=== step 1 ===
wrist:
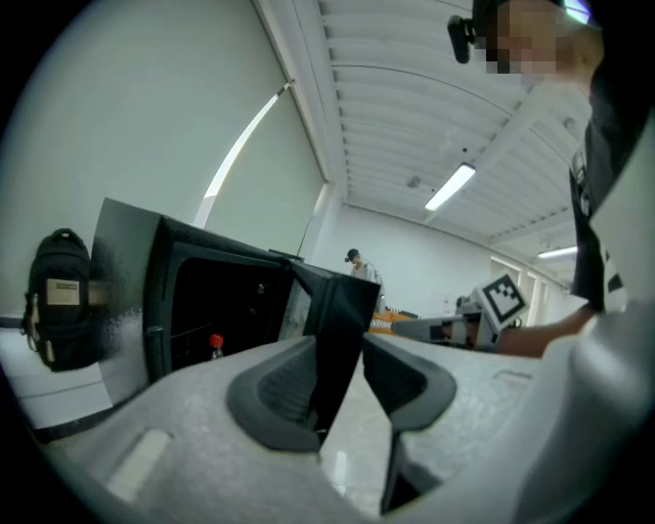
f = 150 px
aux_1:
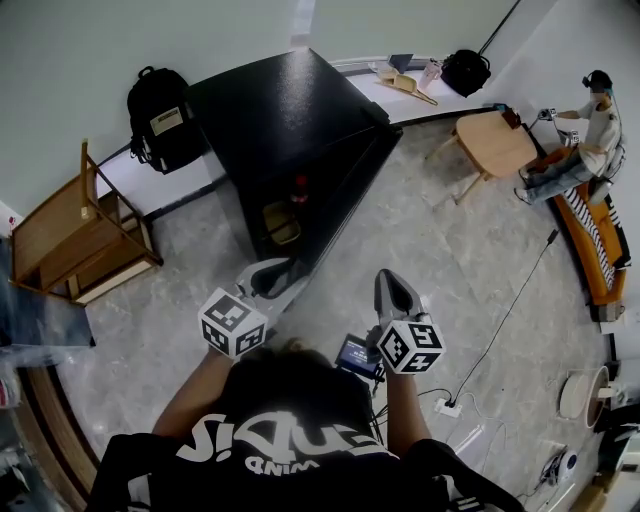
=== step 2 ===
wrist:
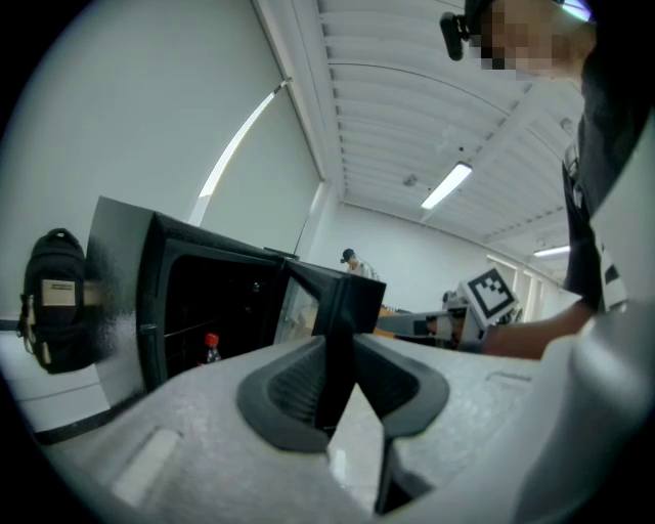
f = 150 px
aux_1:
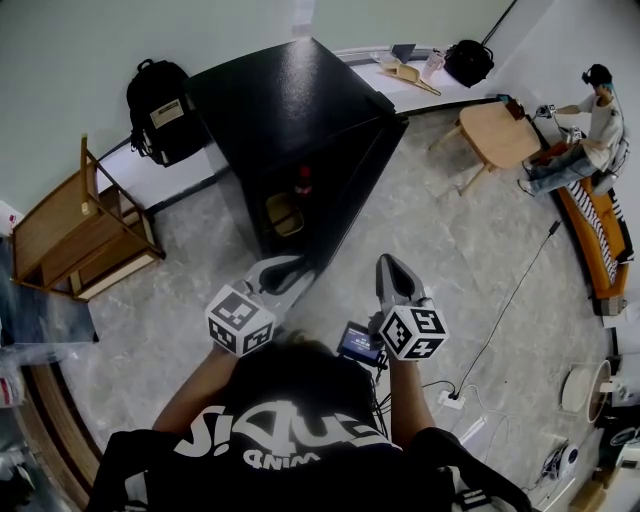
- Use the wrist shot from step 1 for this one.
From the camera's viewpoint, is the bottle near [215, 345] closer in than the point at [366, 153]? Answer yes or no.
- Yes
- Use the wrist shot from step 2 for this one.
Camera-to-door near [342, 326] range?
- The door near [342, 326] sits about 0.10 m away.
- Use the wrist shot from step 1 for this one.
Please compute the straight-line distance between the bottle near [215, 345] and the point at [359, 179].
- 3.53 m
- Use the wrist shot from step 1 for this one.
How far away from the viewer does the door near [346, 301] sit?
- I'd say 0.10 m.
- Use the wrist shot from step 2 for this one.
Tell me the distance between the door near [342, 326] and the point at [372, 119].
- Roughly 2.45 m.
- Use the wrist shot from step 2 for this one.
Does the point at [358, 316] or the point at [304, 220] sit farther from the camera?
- Probably the point at [304, 220].
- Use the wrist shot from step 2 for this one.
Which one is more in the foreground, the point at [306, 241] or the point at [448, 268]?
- The point at [306, 241] sits closer.
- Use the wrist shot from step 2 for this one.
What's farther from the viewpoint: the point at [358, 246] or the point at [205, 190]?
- The point at [358, 246] lies farther out.
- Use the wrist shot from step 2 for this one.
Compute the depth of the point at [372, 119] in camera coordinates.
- Roughly 1.57 m.
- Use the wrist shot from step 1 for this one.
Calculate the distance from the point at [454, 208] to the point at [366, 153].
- Somewhere around 2.22 m.
